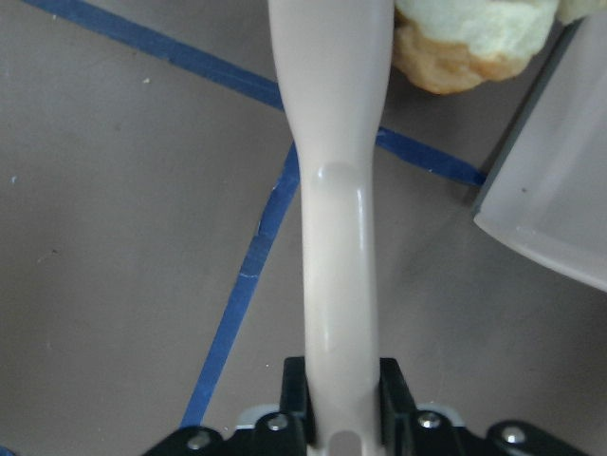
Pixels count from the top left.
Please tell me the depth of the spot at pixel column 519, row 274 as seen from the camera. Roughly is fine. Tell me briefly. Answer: The spot at pixel column 519, row 274 lies at roughly 8 in from the camera.
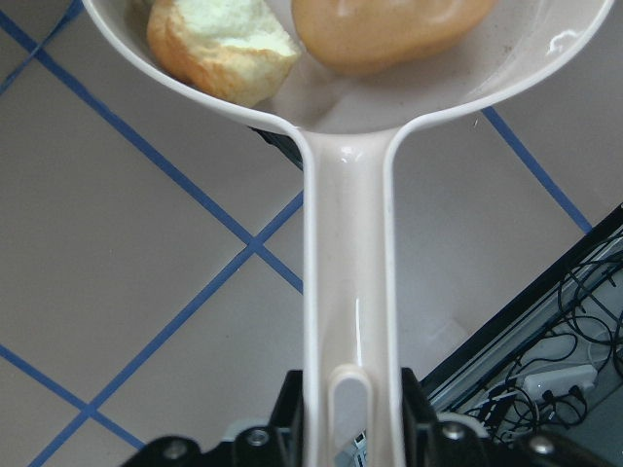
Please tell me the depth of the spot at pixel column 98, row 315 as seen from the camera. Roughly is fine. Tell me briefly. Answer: The spot at pixel column 98, row 315 lies at roughly 17 in from the camera.
